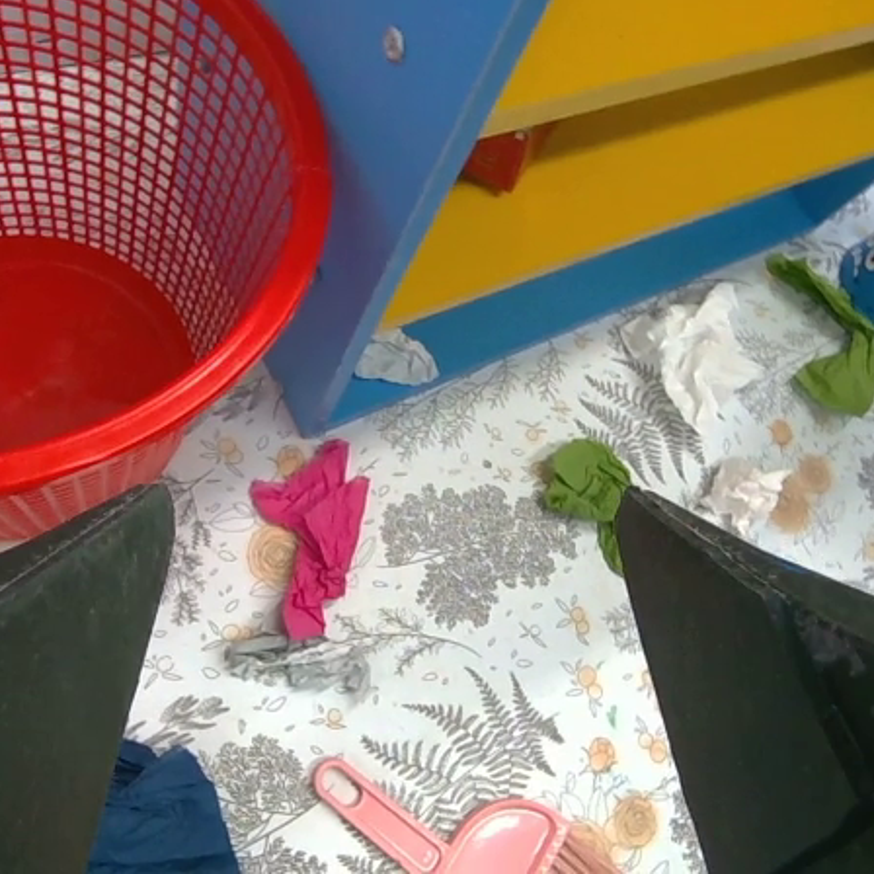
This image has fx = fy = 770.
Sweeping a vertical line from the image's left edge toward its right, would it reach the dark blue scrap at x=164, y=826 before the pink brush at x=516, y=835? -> yes
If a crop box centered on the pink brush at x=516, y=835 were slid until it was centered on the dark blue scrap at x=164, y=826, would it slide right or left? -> left
